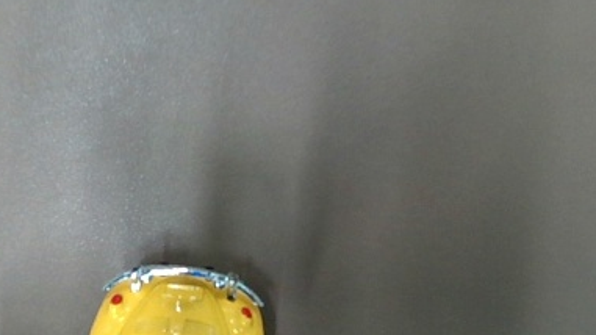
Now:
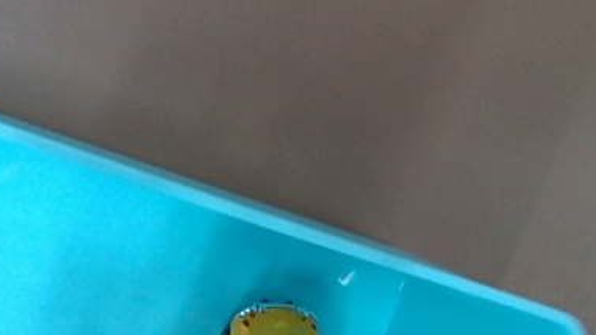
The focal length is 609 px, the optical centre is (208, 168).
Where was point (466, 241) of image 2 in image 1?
out of view
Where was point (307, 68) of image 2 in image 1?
out of view
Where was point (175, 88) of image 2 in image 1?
out of view
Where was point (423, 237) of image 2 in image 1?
out of view
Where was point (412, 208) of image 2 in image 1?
out of view
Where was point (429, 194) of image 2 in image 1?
out of view
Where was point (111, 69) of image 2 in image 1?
out of view
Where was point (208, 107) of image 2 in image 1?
out of view
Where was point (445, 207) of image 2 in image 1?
out of view
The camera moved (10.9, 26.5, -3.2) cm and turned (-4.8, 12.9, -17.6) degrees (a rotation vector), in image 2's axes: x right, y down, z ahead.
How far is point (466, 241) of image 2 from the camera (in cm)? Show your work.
In image 1: out of view, so can't triangulate
Depth by eye ≈ 30.3 cm
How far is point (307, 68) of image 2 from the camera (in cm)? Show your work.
In image 1: out of view, so can't triangulate
Depth by eye ≈ 27.6 cm
